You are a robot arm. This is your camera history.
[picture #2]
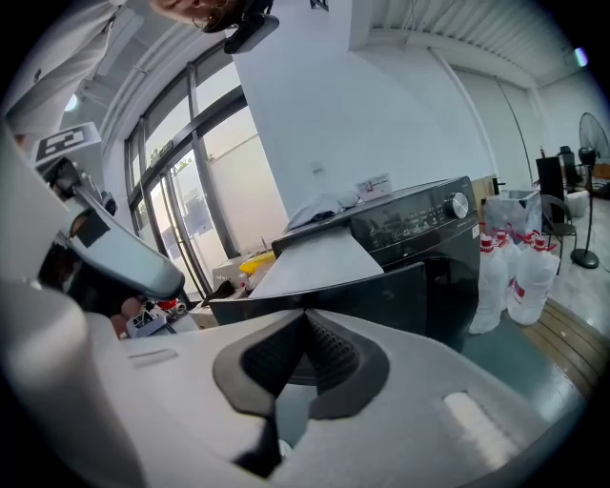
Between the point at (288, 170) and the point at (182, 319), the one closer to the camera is the point at (288, 170).
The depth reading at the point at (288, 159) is 1.1 m.
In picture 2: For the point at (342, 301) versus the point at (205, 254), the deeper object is the point at (205, 254).
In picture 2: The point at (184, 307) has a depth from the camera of 2.0 m.
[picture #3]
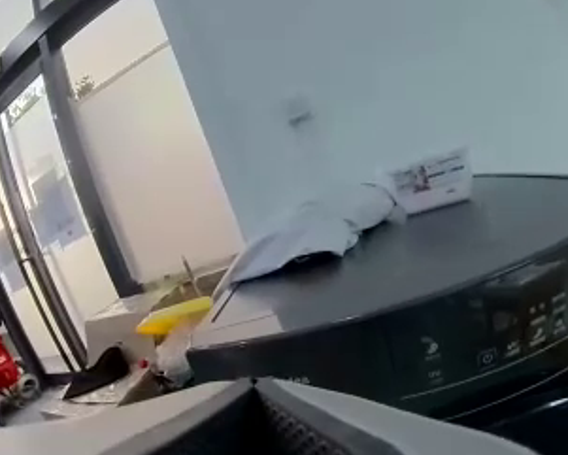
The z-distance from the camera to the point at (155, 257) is 1.6 m.
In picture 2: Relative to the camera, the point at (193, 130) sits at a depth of 1.4 m.
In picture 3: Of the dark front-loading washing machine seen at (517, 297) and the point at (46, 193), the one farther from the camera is the point at (46, 193).
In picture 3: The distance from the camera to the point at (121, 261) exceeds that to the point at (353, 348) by 1.3 m.
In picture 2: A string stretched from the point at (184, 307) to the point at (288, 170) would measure 2.8 m.
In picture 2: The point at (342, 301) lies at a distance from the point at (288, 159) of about 1.2 m.
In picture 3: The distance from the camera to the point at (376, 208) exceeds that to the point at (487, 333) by 0.3 m.
